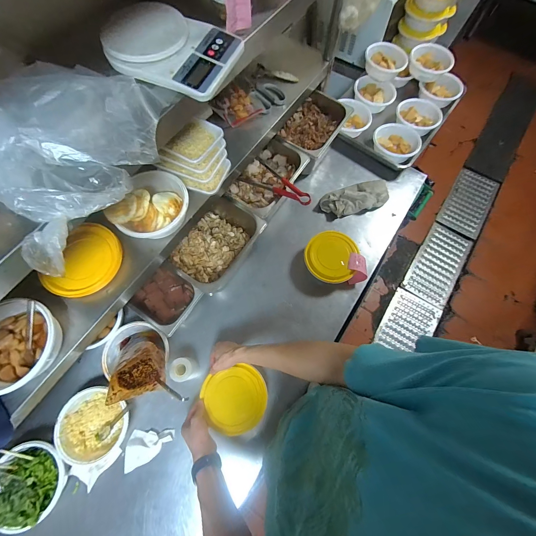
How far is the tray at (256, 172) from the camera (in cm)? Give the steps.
Endpoints: (291, 147), (247, 207)
Physical size ≈ 24.2 cm
Size in pixels = √((291 − 247)² + (207 − 147)²) = 74 px
Focal length ≈ 260 px
Depth = focal length × physical size ÷ size in pixels = 260 × 24.2 ÷ 74 = 85.0 cm
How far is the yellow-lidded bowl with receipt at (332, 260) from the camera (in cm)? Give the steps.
Endpoints: (303, 258), (365, 258)
Physical size ≈ 19.5 cm
Size in pixels = 365 − 303 = 62 px
Depth = focal length × physical size ÷ size in pixels = 260 × 19.5 ÷ 62 = 81.8 cm
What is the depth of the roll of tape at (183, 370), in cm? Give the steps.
Endpoints: (168, 369), (198, 369)
Physical size ≈ 8.0 cm
Size in pixels = 198 − 168 = 30 px
Depth = focal length × physical size ÷ size in pixels = 260 × 8.0 ÷ 30 = 69.3 cm
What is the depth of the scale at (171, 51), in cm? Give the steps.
Endpoints: (104, 25), (231, 69)
Physical size ≈ 22.2 cm
Size in pixels = √((231 − 104)² + (69 − 25)²) = 134 px
Depth = focal length × physical size ÷ size in pixels = 260 × 22.2 ÷ 134 = 43.1 cm
